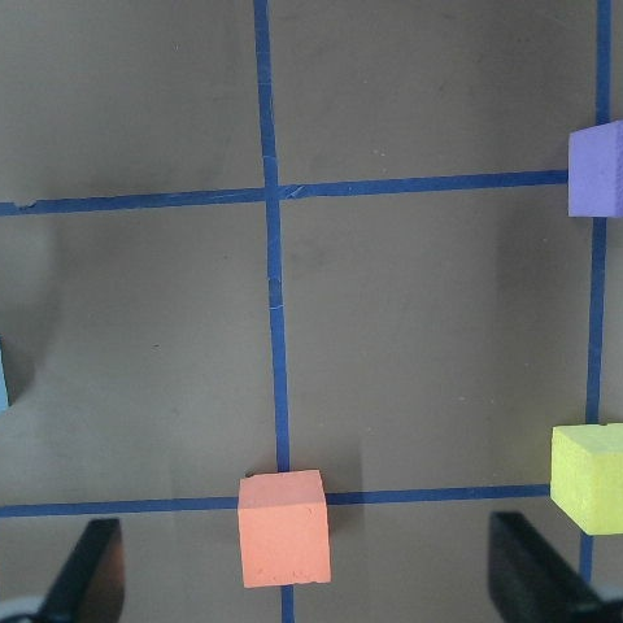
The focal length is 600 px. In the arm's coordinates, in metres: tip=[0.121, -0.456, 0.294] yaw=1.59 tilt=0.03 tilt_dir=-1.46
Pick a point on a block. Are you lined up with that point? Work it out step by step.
Block: pixel (282, 506)
Going straight down, the gripper lands at: (287, 350)
Gap right in the picture: about -0.006 m
Gap up in the picture: about -0.099 m
Picture right, in the arm's axes = (cos(yaw), sin(yaw)) = (cos(1.59), sin(1.59)) = (-0.019, 1.000)
Picture up, in the arm's axes = (-sin(yaw), cos(yaw)) = (-1.000, -0.019)
Move = gap right * picture right + gap up * picture up = -0.006 * (-0.019, 1.000) + (-0.099) * (-1.000, -0.019) = (0.099, -0.004) m
Target = tip + move = (0.121, -0.456) + (0.099, -0.004) = (0.220, -0.460) m
Distance to move = sqrt(0.099^2 + (-0.004)^2) = 0.099 m
Lined up (within 0.02 m)? 0.099 >= 0.02, so no
